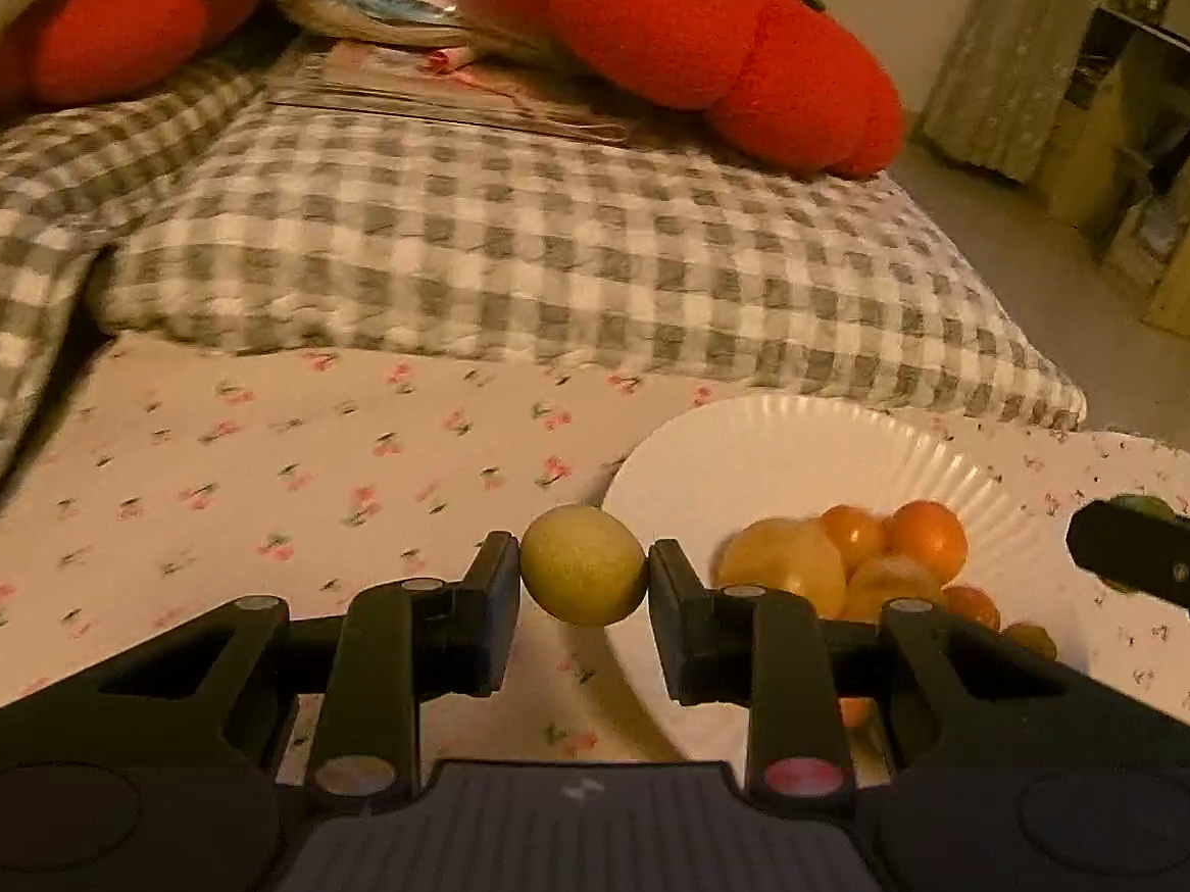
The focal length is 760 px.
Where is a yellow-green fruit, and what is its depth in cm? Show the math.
Pixel: (582, 579)
Opposite edges: (584, 504), (584, 628)
Size in pixels = 628 − 504 = 124 px
True size ≈ 2.5 cm
Distance = focal length × true size / size in pixels = 760 × 2.5 / 124 = 15.3 cm
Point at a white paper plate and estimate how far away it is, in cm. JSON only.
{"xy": [769, 443], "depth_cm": 32.3}
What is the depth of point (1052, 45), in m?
1.731
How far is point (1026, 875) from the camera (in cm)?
4.2
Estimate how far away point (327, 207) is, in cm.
34.8
